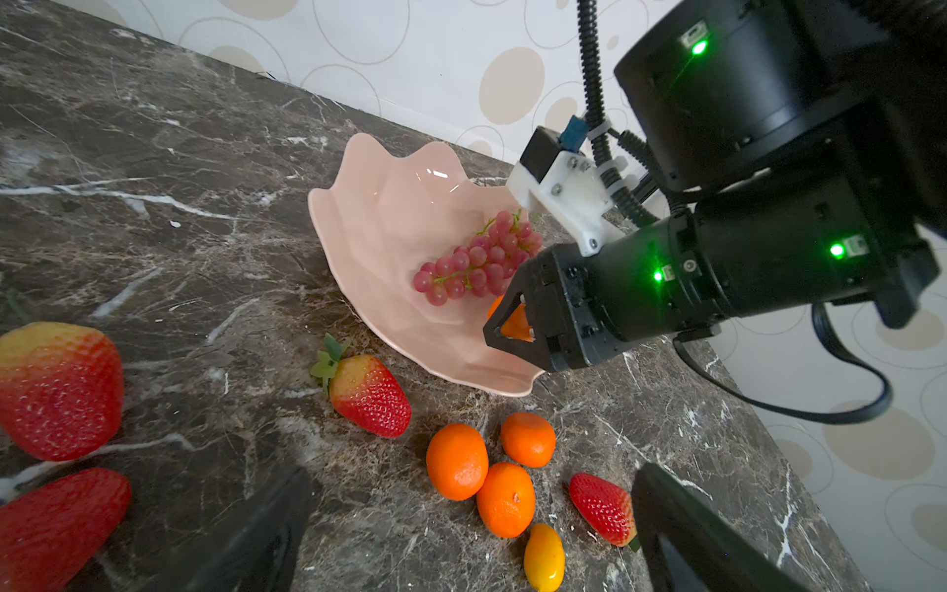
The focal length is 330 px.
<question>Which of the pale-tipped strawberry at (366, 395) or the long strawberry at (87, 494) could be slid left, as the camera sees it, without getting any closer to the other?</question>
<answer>the long strawberry</answer>
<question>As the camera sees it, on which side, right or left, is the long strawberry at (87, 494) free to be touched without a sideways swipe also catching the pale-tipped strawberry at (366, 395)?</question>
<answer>left</answer>
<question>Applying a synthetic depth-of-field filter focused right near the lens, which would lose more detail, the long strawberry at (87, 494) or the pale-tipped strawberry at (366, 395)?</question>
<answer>the pale-tipped strawberry</answer>
